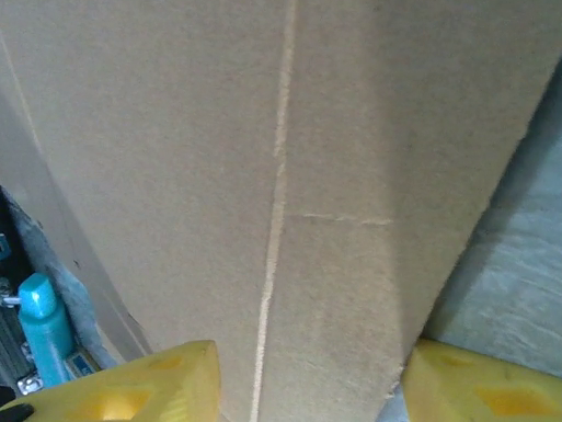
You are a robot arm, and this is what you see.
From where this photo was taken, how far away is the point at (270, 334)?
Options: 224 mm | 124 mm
124 mm
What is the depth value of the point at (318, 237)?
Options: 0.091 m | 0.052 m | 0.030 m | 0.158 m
0.091 m
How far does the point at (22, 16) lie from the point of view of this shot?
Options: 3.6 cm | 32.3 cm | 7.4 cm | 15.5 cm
15.5 cm
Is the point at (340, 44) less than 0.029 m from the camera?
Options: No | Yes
No
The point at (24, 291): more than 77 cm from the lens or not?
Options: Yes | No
No
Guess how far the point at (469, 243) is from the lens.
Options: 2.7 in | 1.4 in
2.7 in
